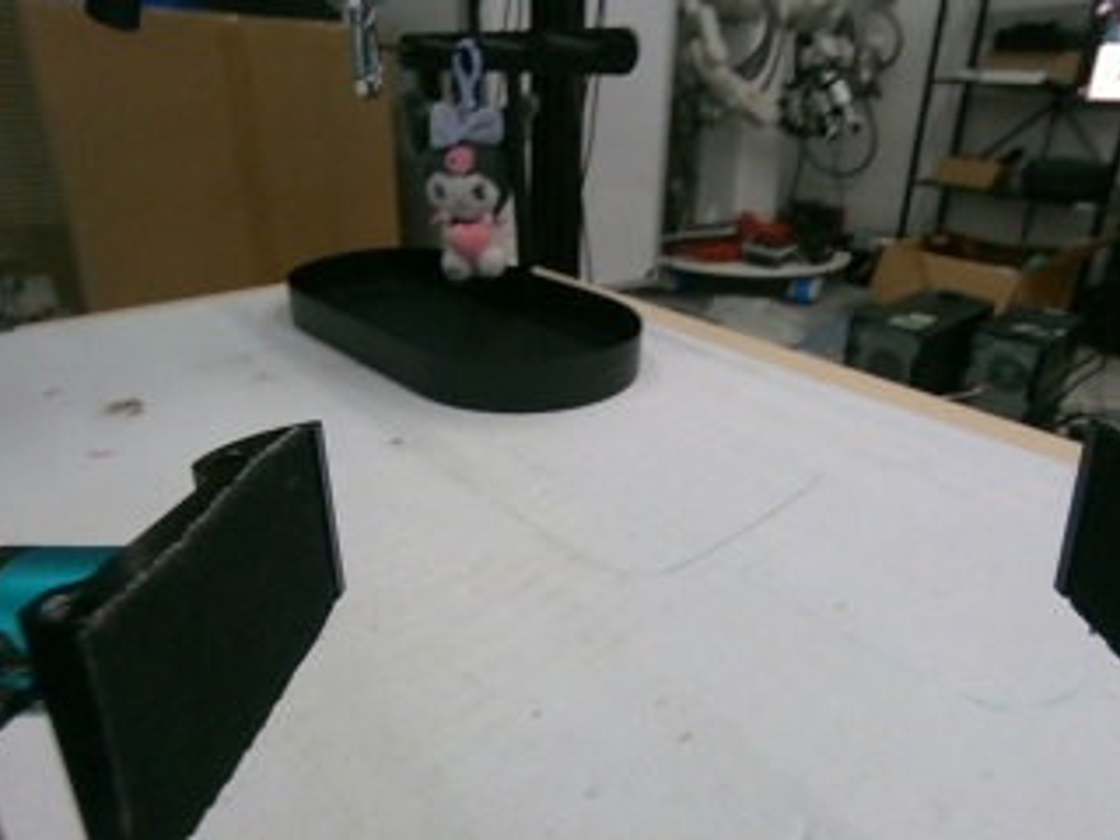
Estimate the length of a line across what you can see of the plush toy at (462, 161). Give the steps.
Physical span ≈ 5.1 cm
Edges: (428, 161), (502, 161)
Span in the image = 502 - 428 = 74 px
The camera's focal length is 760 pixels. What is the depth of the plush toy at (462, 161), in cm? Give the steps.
Depth = focal length × physical span / span in the image = 760 × 5.1 / 74 = 52.4 cm
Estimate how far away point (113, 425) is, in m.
0.388
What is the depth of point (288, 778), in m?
0.203
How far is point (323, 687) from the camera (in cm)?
23.2
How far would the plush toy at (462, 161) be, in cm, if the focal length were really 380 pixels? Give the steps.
Depth = focal length × physical span / span in the image = 380 × 5.1 / 74 = 26.2 cm
